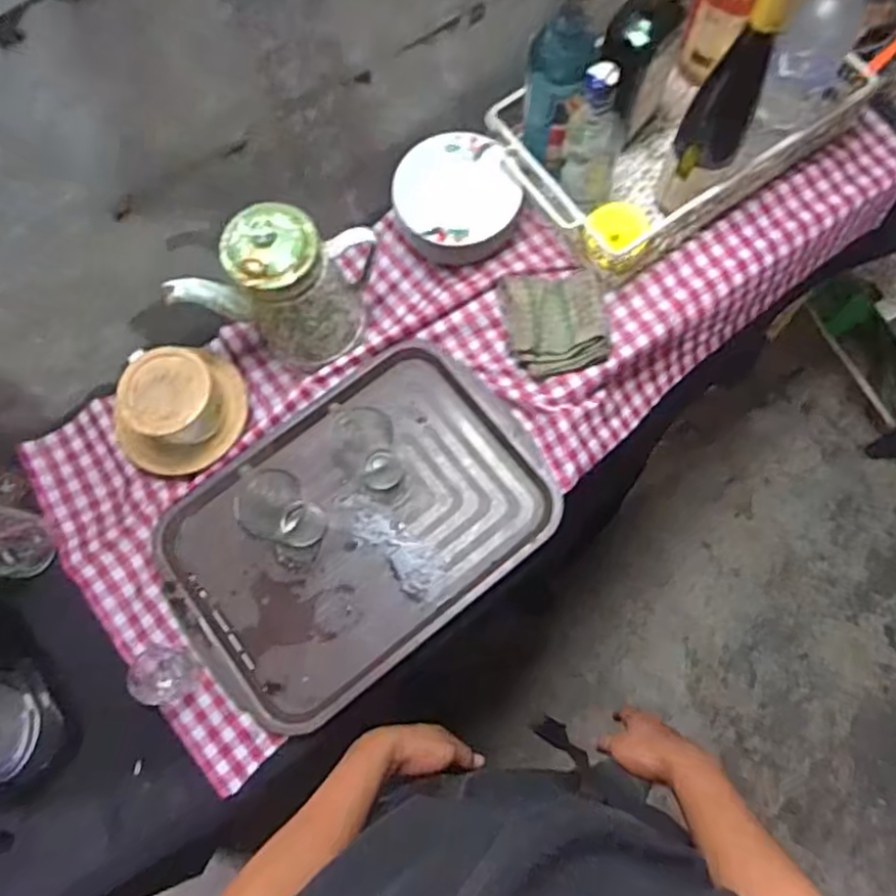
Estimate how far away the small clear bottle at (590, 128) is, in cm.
76.9
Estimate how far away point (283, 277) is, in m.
0.72
